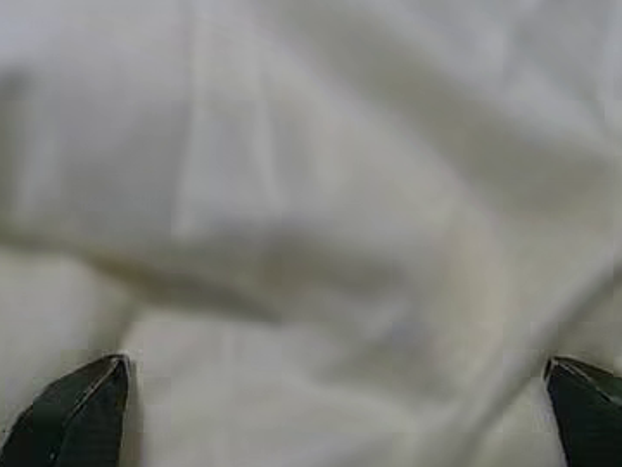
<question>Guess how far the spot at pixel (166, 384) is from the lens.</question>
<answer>About 104 millimeters.</answer>
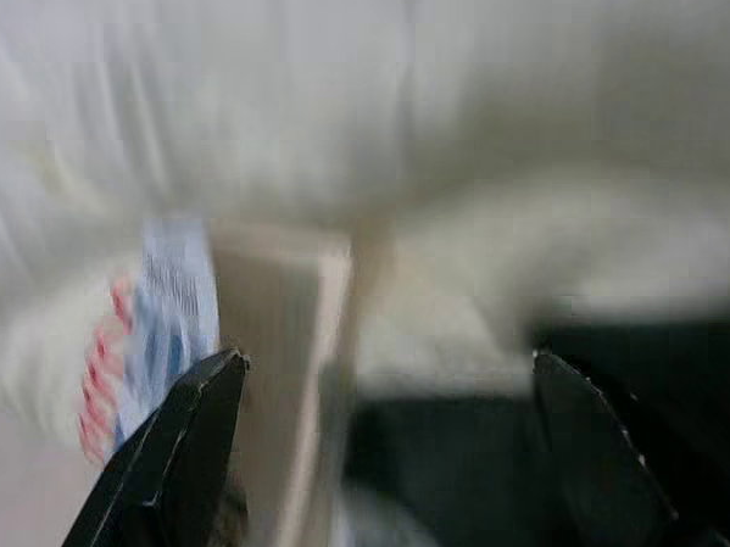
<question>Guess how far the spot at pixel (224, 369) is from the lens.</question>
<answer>About 99 millimeters.</answer>
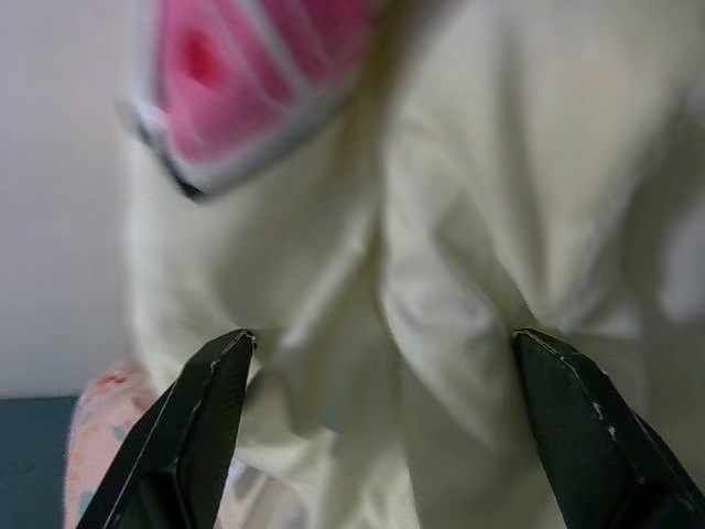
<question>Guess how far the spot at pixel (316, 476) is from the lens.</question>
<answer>About 122 millimeters.</answer>
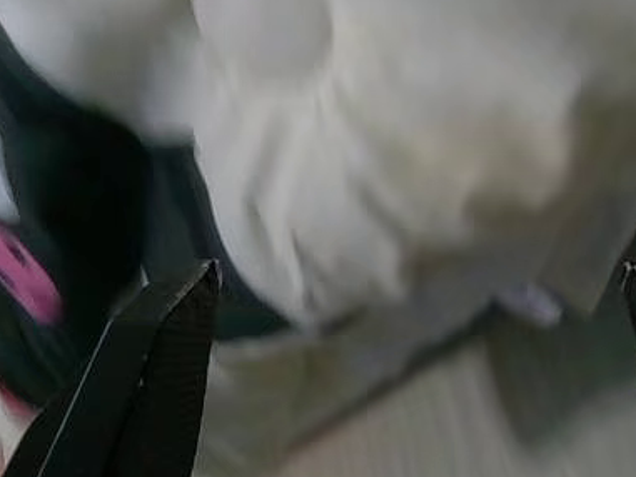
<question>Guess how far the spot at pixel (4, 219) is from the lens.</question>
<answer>About 196 millimeters.</answer>
